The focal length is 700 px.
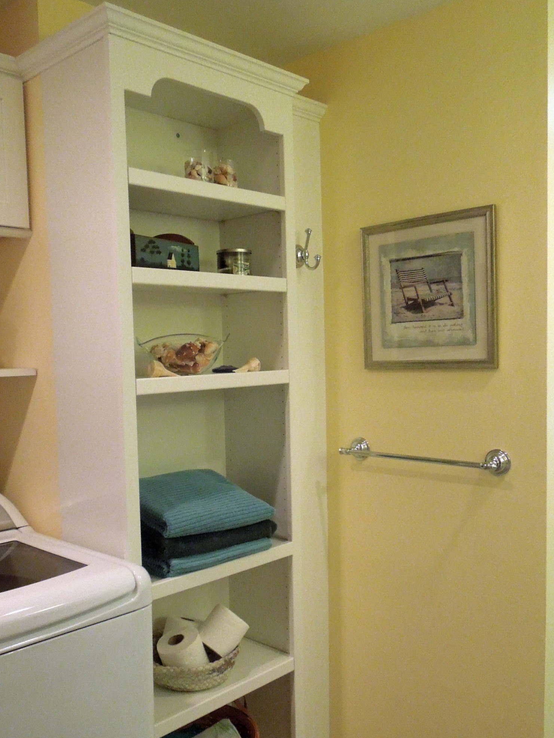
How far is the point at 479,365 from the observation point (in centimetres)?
189

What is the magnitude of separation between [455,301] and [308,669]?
1227mm

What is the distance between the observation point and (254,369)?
1872 mm

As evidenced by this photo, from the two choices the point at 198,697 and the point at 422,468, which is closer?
the point at 198,697

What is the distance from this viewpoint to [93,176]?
1563 millimetres

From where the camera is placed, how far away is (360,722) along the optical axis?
2.18 meters

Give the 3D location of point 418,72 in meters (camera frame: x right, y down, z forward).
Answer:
(0.39, -0.82, 2.01)

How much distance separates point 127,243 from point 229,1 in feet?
2.63

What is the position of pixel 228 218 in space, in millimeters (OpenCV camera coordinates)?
(-145, -444, 2100)

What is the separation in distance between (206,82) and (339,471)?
120 cm

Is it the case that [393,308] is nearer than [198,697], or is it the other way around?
[198,697]

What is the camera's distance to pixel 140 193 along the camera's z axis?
1.71m

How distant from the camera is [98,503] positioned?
1.61 m

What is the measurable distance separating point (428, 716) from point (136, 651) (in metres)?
1.05

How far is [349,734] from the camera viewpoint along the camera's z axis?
221 centimetres

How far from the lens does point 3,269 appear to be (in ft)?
6.10

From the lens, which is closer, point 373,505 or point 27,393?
point 27,393

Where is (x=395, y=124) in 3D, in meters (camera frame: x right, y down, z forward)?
(0.34, -0.70, 2.07)

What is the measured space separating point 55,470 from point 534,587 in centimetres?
126

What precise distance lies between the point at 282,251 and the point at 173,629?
1063mm

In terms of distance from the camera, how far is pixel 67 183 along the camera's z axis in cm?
164
